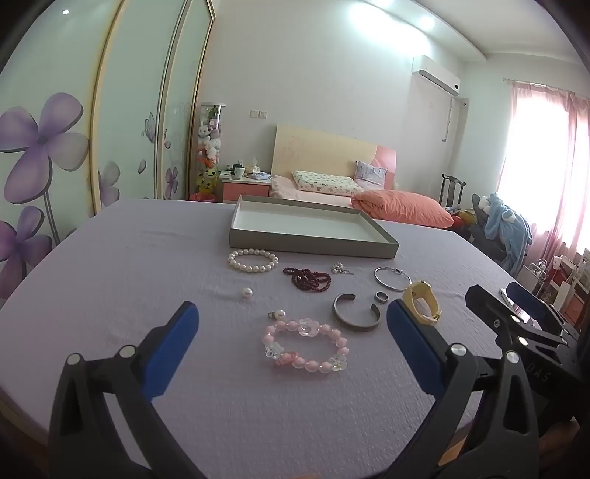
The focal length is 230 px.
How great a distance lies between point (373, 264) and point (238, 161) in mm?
2166

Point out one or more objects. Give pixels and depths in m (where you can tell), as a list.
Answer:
- ring [381,297]
- yellow watch [422,302]: 0.314 m
- pink bead bracelet [306,345]
- grey cuff [357,315]: 0.275 m
- thin silver bangle [392,278]
- pearl bracelet [253,260]

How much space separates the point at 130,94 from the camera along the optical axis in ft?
2.397

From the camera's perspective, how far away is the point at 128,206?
46.1cm

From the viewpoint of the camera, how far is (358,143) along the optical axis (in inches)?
91.63

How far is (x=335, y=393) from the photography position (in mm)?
172

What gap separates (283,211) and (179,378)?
0.456 m

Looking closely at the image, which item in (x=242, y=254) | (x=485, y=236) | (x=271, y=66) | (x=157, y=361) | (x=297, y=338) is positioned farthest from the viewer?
(x=271, y=66)

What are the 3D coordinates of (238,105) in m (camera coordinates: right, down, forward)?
(-0.571, -1.381, 1.971)

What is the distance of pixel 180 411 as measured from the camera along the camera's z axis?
0.128m

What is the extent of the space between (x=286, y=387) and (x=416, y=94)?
3276mm

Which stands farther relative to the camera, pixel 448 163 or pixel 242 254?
pixel 448 163

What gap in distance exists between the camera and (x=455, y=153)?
2.559 m

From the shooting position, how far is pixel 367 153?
2.387m

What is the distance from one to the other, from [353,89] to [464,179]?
1.955 metres

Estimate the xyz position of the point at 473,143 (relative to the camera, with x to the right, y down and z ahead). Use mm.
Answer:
(2513, -1362, 2206)

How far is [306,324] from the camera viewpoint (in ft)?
0.805

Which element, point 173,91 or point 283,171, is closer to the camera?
point 173,91
